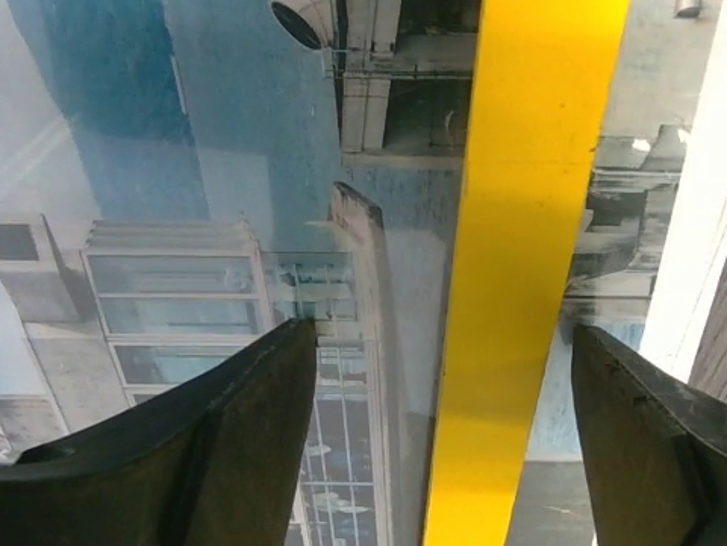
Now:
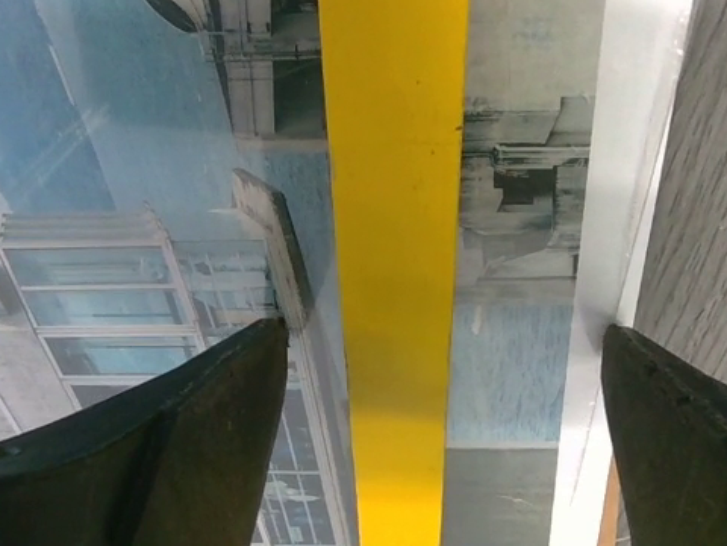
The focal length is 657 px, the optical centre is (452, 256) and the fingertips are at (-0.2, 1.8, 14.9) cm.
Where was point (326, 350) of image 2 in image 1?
[398, 362]
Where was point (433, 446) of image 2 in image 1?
[515, 458]
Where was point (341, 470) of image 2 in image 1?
[396, 482]
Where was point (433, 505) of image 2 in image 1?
[503, 514]
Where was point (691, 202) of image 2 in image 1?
out of view
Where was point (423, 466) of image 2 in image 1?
[502, 477]
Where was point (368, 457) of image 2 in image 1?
[448, 467]
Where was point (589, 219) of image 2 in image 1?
[672, 241]
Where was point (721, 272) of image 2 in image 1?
out of view
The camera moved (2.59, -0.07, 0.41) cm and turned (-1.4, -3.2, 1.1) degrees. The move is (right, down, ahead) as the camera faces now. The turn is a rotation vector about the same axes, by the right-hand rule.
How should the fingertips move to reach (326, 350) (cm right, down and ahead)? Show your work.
In image 1: (398, 362)
Lens distortion: small
With the camera's turn undone = (398, 362) rotated by (1.4, 3.2, -1.1) degrees = (437, 346)
Parallax in x = 437 − 326 = 111 px
Pixels from centre = 437 − 452 = -15 px
Depth = (focal length × move right − pixels from centre × move ahead) ÷ parallax = (657 × 2.59 − (-15) × 0.41) ÷ 111 = (1701.63 − (-6.15)) ÷ 111 = 1707.78 ÷ 111 = 15.4 cm
Right of the camera = (x − centre x) × depth ÷ focal length = (326 − 452) × 15.4 ÷ 657 = -3.0 cm
Down from the camera = (y − centre y) × depth ÷ focal length = (350 − 256) × 15.4 ÷ 657 = 2.2 cm
From the fingertips = (right, down, depth) − fingertips = (-3.0, 2.2, 15.4) − (-0.2, 1.8, 14.9) = (-2.8, 0.4, 0.5) cm
Is that point where the fingertips would close? maybe
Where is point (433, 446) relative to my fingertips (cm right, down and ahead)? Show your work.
In image 1: (515, 458)
Lens distortion: small
With the camera's turn undone = (515, 458) rotated by (1.4, 3.2, -1.1) degrees = (555, 440)
Parallax in x = 555 − 433 = 122 px
Pixels from centre = 555 − 452 = 103 px
Depth = (focal length × move right − pixels from centre × move ahead) ÷ parallax = (657 × 2.59 − 103 × 0.41) ÷ 122 = (1701.63 − 42.23) ÷ 122 = 1659.4 ÷ 122 = 13.6 cm
Right of the camera = (x − centre x) × depth ÷ focal length = (433 − 452) × 13.6 ÷ 657 = -0.4 cm
Down from the camera = (y − centre y) × depth ÷ focal length = (446 − 256) × 13.6 ÷ 657 = 3.9 cm
From the fingertips = (right, down, depth) − fingertips = (-0.4, 3.9, 13.6) − (-0.2, 1.8, 14.9) = (-0.2, 2.1, -1.3) cm
Is that point where the fingertips would close? maybe
